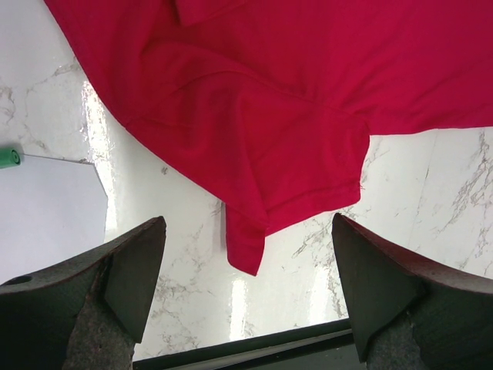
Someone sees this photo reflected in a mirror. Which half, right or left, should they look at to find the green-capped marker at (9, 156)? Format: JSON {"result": "right"}
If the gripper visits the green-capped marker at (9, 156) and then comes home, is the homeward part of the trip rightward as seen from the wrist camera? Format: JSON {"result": "yes"}
